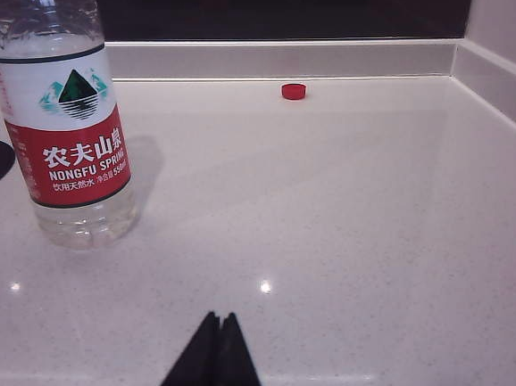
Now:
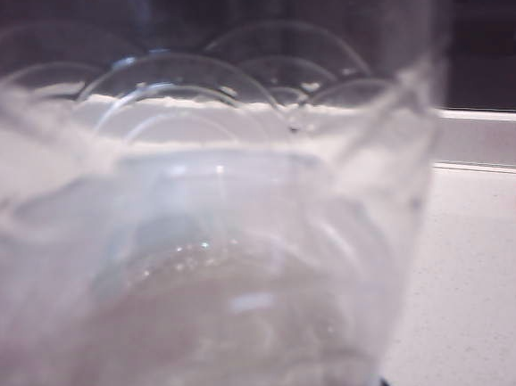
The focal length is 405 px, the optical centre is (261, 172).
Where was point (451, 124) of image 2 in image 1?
[252, 49]
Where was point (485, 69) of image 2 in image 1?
[270, 10]
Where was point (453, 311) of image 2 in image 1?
[222, 139]
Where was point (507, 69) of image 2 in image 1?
[284, 10]
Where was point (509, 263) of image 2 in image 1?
[263, 120]
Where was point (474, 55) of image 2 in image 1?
[262, 1]
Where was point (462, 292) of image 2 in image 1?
[231, 132]
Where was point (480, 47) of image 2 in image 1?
out of view
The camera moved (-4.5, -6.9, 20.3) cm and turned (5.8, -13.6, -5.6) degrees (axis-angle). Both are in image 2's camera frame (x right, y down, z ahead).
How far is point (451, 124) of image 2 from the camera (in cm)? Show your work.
Same point in image 1: (252, 49)
Lens distortion: small
Without the rotation = (252, 49) rotated by (-5.8, 13.6, 5.6) degrees = (359, 95)
Disparity in x = 359 - 451 = -92 px
Pixels from centre = 359 - 261 = 98 px
Depth = (focal length * move right - pixels from centre * move ahead) / disparity = (405 * (-4.5) - 98 * 20.3) / (-92) = (-1822.5 - 1989.4) / (-92) = -3811.9 / (-92) = 41.4 cm
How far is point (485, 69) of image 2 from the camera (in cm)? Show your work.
Same point in image 1: (270, 10)
Lens distortion: small
Without the rotation = (270, 10) rotated by (-5.8, 13.6, 5.6) degrees = (381, 57)
Disparity in x = 381 - 485 = -104 px
Pixels from centre = 381 - 261 = 120 px
Depth = (focal length * move right - pixels from centre * move ahead) / disparity = (405 * (-4.5) - 120 * 20.3) / (-104) = (-1822.5 - 2436) / (-104) = -4258.5 / (-104) = 40.9 cm
